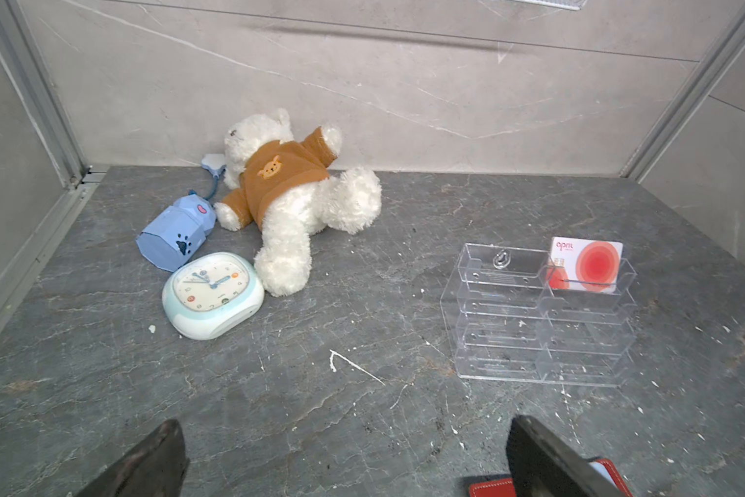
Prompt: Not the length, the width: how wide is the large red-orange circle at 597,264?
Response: 50 millimeters wide.

